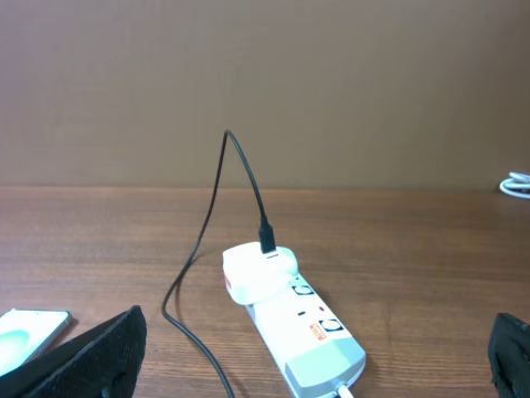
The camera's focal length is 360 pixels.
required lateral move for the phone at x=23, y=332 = left
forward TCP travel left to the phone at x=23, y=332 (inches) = 6.8
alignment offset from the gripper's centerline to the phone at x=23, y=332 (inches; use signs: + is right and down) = (-10.7, 7.0)
